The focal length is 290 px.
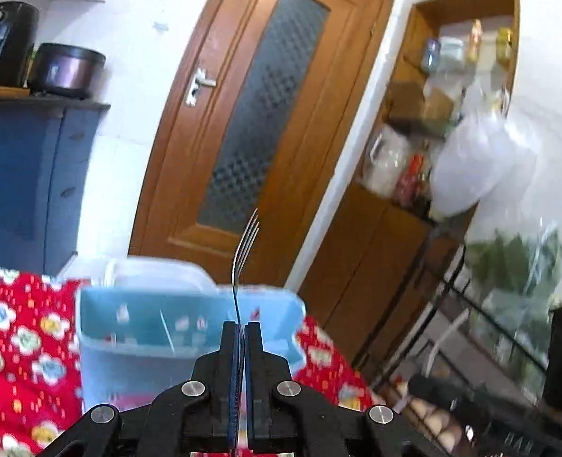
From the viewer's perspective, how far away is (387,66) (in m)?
1.293

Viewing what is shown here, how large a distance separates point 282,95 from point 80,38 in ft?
3.383

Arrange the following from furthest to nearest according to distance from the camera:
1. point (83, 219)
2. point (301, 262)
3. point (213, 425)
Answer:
point (301, 262), point (83, 219), point (213, 425)

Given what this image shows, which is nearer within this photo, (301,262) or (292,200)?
(292,200)

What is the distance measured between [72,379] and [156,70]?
129.5 centimetres

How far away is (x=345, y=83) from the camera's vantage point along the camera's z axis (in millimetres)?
1337

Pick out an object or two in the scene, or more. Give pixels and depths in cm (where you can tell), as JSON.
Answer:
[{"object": "thin metal fork", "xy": [246, 238]}, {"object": "light blue utensil box", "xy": [135, 337], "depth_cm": 20.4}]

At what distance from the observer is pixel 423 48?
3.907 feet

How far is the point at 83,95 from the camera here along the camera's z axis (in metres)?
0.860

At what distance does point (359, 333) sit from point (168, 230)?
999 millimetres

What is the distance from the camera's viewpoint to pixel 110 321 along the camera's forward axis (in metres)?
0.186

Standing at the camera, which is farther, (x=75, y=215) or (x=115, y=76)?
(x=75, y=215)

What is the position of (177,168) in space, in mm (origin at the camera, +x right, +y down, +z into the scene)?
(-471, -287, 1287)

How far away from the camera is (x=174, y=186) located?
1313mm

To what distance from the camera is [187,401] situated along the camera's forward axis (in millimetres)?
67

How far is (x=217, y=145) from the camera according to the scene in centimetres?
130.5

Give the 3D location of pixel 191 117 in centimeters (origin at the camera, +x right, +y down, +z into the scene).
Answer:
(-39.2, -51.2, 122.3)

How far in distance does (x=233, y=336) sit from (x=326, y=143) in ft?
4.667
